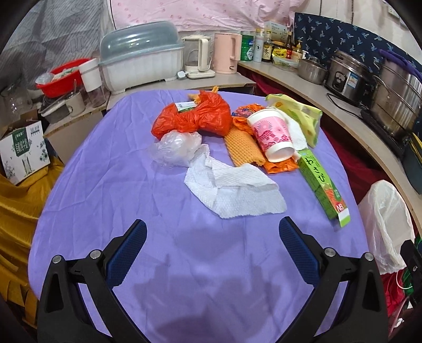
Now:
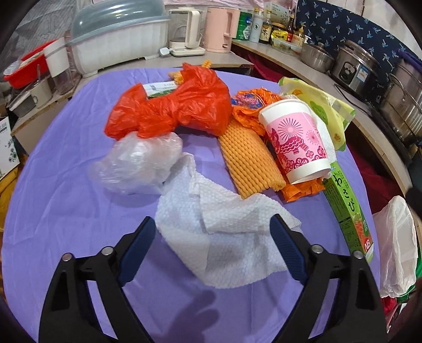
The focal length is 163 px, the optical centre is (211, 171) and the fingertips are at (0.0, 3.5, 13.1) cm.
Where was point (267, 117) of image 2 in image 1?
[251, 121]
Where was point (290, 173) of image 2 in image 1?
[266, 152]
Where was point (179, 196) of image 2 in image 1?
[199, 168]
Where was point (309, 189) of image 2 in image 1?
[285, 166]
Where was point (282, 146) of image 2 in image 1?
[260, 137]
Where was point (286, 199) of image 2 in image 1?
[267, 171]
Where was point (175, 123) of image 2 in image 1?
[197, 127]
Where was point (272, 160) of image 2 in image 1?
[257, 147]
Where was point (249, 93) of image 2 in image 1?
[246, 108]
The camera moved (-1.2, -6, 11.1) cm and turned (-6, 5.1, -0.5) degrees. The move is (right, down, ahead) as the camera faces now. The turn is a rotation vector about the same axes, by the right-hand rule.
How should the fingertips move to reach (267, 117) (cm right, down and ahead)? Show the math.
Match in image 1: (251, 121)
Lens distortion: small
With the camera's turn undone = (251, 121) rotated by (6, -5.1, 0.5) degrees = (238, 103)
Parallax in x = 238 − 267 = -29 px
Pixels from centre = 238 − 211 = 27 px
Depth = (focal length × move right − pixels from centre × move ahead) / parallax = (163 × (-1.2) − 27 × 11.1) / (-29) = (-195.6 − 299.7) / (-29) = -495.3 / (-29) = 17.1 cm
Right of the camera ≈ 6.4 cm
Down from the camera ≈ -6.1 cm
From the fingertips = (right, down, depth) − fingertips = (6.4, -6.1, 17.1) − (0.0, 3.5, 13.1) = (6.4, -9.6, 4.0) cm
Would the fingertips close on that exact spot? no
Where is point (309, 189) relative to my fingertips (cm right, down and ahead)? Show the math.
Match in image 1: (285, 166)
Lens distortion: too large to triangulate
Estimated depth ≈ 18.0 cm
Right of the camera ≈ 12.5 cm
Down from the camera ≈ 2.3 cm
From the fingertips = (right, down, depth) − fingertips = (12.5, 2.3, 18.0) − (0.0, 3.5, 13.1) = (12.5, -1.2, 4.9) cm
Would the fingertips close on that exact spot? no
